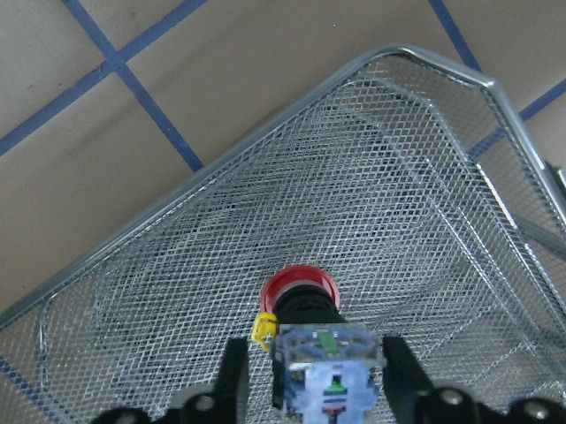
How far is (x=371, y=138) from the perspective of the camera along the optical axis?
336 millimetres

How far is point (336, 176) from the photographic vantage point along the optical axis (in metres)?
0.333

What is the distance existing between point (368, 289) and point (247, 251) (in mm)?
102

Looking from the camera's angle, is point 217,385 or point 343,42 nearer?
point 217,385

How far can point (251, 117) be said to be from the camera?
33.4 centimetres

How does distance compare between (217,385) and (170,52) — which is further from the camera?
(170,52)

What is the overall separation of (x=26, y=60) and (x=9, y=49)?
15 mm

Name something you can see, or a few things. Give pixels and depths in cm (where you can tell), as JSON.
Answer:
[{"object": "button", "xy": [301, 288], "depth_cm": 25.3}, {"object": "silver wire shelf", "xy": [424, 56]}]

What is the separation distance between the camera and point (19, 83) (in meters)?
0.312

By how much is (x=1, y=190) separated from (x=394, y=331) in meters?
0.336

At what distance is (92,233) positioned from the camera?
1.106ft

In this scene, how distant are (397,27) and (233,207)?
198 mm

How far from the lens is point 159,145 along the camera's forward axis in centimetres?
33.1

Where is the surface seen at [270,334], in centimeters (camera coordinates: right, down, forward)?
(-1.1, 7.4, 24.0)

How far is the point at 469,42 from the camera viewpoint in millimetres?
341

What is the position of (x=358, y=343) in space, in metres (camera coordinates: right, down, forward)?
(0.027, 0.051, 0.156)

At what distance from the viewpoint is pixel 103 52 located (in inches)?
12.37
